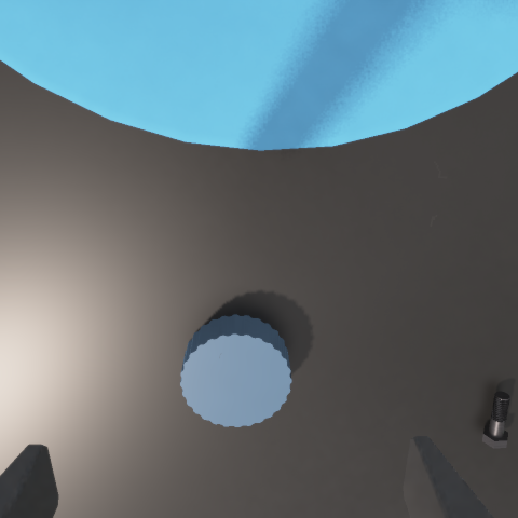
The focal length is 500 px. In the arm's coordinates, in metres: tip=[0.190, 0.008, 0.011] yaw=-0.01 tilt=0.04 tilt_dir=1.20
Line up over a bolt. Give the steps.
Bolt: at (498, 422)
Spot straight below the gripper: (237, 293)
Gap right in the picture ≈ 0.106 m
Gap up in the picture ≈ -0.057 m
Picture right, in the arm's axes = (cos(yaw), sin(yaw)) = (cos(-0.01), sin(-0.01)) = (1.000, -0.010)
Picture up, in the arm's axes = (-sin(yaw), cos(yaw)) = (0.010, 1.000)
Move = gap right × picture right + gap up × picture up = 0.106 × (1.000, -0.010) + (-0.057) × (0.010, 1.000) = (0.105, -0.058) m
New position = tip + move = (0.190, 0.008) + (0.105, -0.058) = (0.295, -0.050) m
Distance to move = √(0.105² + (-0.058)²) = 0.120 m
Lined up before the move (within 0.02 m)? 0.120 ≥ 0.02, so no
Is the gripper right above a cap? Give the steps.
Cap: at (235, 371)
Spot straight below the gripper: (237, 293)
Gap right in the picture ≈ -0.001 m
Gap up in the picture ≈ -0.024 m
Picture right, in the arm's axes = (cos(yaw), sin(yaw)) = (cos(-0.01), sin(-0.01)) = (1.000, -0.010)
Picture up, in the arm's axes = (-sin(yaw), cos(yaw)) = (0.010, 1.000)
Move = gap right × picture right + gap up × picture up = -0.001 × (1.000, -0.010) + (-0.024) × (0.010, 1.000) = (-0.001, -0.024) m
New position = tip + move = (0.190, 0.008) + (-0.001, -0.024) = (0.189, -0.016) m
Distance to move = √((-0.001)² + (-0.024)²) = 0.024 m
Lined up (within 0.02 m)? 0.024 ≥ 0.02, so no
